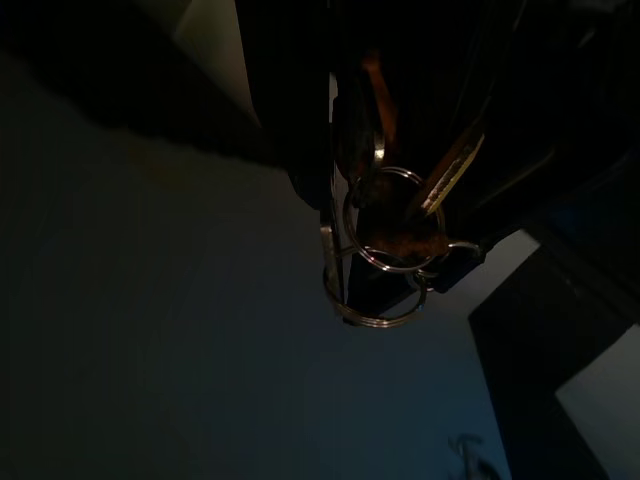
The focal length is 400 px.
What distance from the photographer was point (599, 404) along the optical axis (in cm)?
81.3

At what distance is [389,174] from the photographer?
0.251 feet

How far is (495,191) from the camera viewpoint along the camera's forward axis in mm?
80

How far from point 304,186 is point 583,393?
97.2cm

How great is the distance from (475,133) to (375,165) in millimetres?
18

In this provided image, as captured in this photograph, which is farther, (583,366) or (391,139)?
(583,366)

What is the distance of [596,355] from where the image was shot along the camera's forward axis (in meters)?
0.81

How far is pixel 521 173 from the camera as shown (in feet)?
0.25

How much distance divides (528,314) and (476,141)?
90.4cm

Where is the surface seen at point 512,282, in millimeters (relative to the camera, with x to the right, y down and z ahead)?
(420, 68, 864)

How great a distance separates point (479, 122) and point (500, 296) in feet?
2.93

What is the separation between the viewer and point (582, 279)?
0.80 meters

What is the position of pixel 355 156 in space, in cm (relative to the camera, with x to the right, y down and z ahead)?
(0.7, -1.9, 7.8)

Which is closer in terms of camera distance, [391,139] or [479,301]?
[391,139]

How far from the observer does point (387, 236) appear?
8.2 centimetres

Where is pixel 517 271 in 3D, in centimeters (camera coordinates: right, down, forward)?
(43.3, 4.4, 86.6)

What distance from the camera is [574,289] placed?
2.696 feet

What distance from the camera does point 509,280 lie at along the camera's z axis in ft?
2.85
